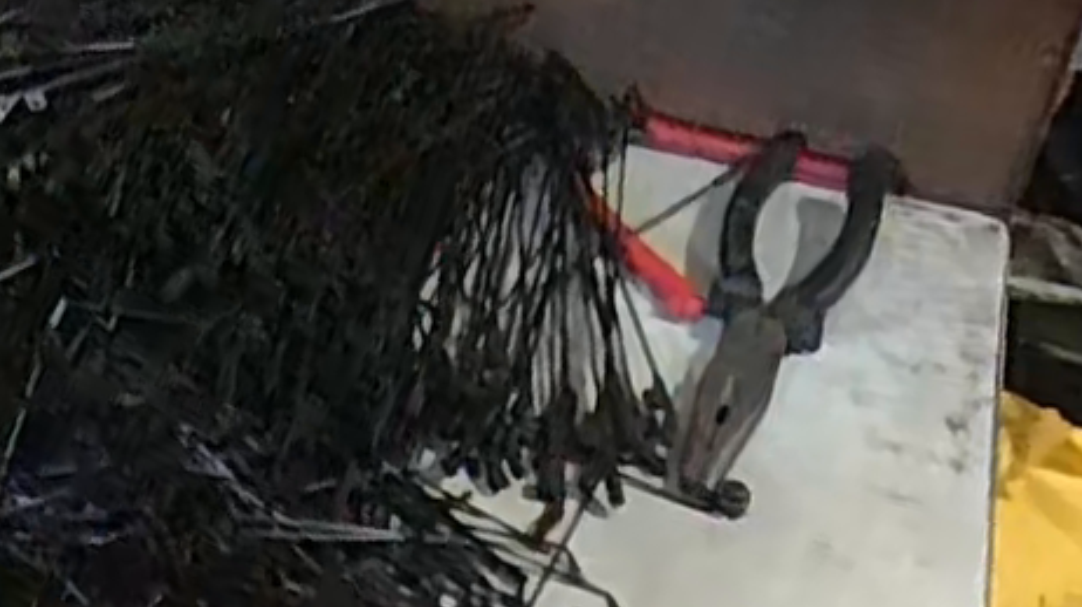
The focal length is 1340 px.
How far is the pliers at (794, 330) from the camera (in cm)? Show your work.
Edge pixels: (804, 144), (670, 484)
Real span across the line of sight: about 13.2 cm
Span in the image = sqrt((804 - 670)^2 + (484 - 144)^2) = 365 px
Depth = focal length * real span / span in the image = 1340 * 13.2 / 365 = 48.5 cm
